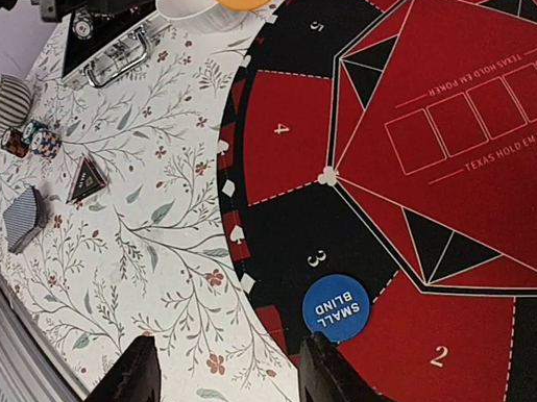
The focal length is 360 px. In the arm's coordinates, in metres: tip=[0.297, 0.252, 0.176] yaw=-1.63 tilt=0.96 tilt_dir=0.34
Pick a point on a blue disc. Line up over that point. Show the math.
Blue disc: at (337, 303)
Where the gripper would land: (340, 325)
Gap right in the picture ≈ -0.001 m
Gap up in the picture ≈ 0.015 m
Picture right, in the arm's axes = (cos(yaw), sin(yaw)) = (cos(-1.63), sin(-1.63)) = (-0.059, -0.998)
Picture up, in the arm's axes = (-sin(yaw), cos(yaw)) = (0.998, -0.059)
Move = gap right × picture right + gap up × picture up = -0.001 × (-0.059, -0.998) + 0.015 × (0.998, -0.059) = (0.015, 0.000) m
Goal = tip + move = (0.297, 0.252) + (0.015, 0.000) = (0.312, 0.252) m
Length of the move = √(0.015² + 0.000²) = 0.015 m
Lined up to begin with (within 0.02 m)? 0.015 < 0.02, so yes
